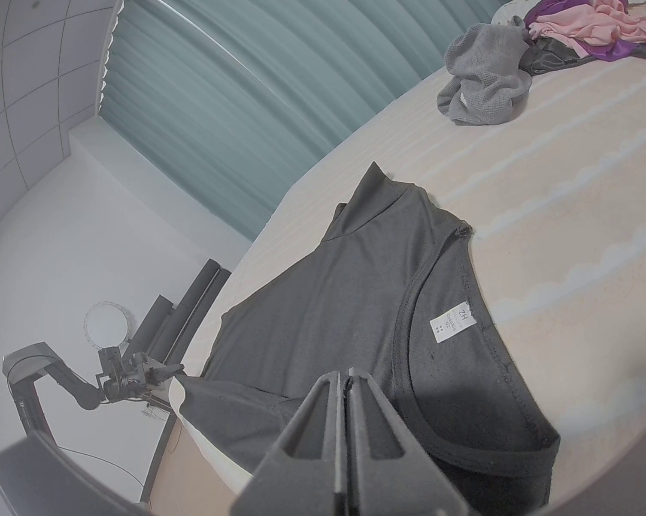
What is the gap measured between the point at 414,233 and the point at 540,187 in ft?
0.413

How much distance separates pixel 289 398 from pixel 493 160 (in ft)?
1.125

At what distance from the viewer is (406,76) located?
107.9 centimetres

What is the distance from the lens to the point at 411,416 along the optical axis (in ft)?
0.370

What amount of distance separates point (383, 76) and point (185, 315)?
8.374 feet

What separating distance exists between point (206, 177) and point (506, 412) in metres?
2.573

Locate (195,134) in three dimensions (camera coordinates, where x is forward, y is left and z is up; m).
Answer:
(1.743, 1.193, 1.130)

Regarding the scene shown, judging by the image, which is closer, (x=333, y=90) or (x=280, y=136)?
(x=333, y=90)

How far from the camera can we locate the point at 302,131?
1.547 meters

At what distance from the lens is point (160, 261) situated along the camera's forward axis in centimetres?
203.4

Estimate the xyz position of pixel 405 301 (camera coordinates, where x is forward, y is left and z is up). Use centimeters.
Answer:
(17.4, -6.7, -3.6)

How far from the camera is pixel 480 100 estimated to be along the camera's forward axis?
21.4cm

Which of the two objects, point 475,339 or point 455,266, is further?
point 455,266

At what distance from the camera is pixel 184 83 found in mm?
1378

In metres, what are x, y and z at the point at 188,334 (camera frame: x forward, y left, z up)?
(1.908, 1.303, -0.725)

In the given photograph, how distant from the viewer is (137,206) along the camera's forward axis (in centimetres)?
193.8

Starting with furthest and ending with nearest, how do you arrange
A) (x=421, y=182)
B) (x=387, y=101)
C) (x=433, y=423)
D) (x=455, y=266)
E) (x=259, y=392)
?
(x=387, y=101)
(x=421, y=182)
(x=259, y=392)
(x=455, y=266)
(x=433, y=423)

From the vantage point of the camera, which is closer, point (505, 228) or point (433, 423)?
point (433, 423)

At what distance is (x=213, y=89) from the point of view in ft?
4.634

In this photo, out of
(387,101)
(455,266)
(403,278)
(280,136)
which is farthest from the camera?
(280,136)

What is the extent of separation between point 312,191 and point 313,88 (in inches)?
39.04

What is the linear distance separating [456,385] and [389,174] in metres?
0.367

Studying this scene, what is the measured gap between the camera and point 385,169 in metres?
0.417
